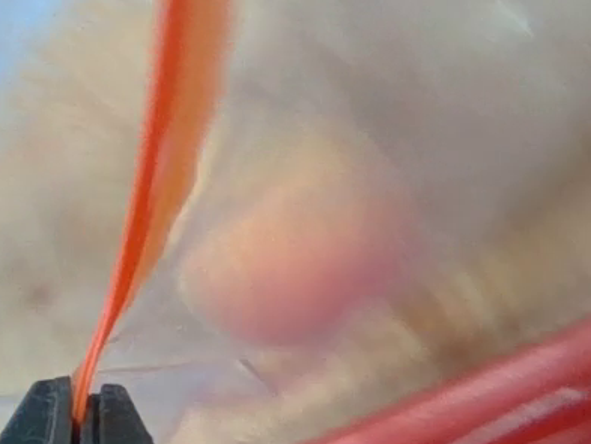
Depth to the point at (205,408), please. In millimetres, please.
The distance from the camera to the point at (205,408) comes out to 402 mm.
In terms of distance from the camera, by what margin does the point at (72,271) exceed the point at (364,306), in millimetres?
The point at (72,271) sits deeper in the scene than the point at (364,306), by 61 mm.
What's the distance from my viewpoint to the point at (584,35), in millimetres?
Along the camera's viewing axis, the point at (584,35) is 372 mm out.
